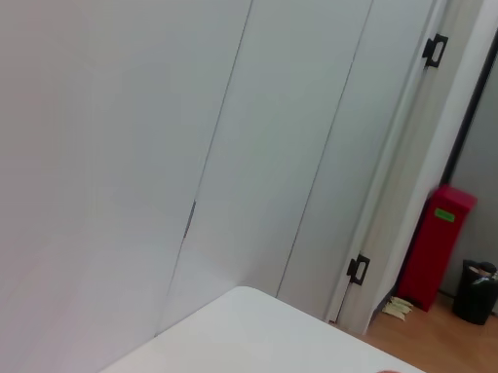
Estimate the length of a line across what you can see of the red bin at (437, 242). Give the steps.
Actual size ≈ 63.8 cm
Edge pixels: (409, 300), (456, 189)
Size in the image = sqrt((456 - 409)^2 + (300 - 189)^2) = 121 px
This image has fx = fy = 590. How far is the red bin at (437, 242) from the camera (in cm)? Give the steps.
Depth = focal length * actual size / size in the image = 590 * 63.8 / 121 = 311.1 cm
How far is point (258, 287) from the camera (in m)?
0.92
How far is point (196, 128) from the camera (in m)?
0.56
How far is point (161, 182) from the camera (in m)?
0.54
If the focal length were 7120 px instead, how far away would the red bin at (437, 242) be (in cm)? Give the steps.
Depth = focal length * actual size / size in the image = 7120 * 63.8 / 121 = 3754.2 cm
